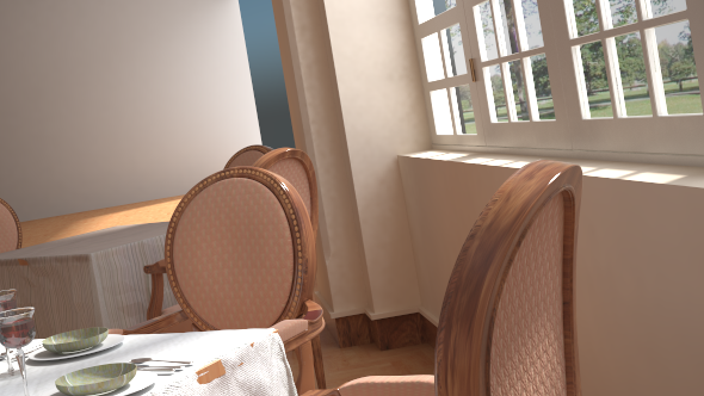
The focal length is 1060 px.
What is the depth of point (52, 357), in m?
1.857
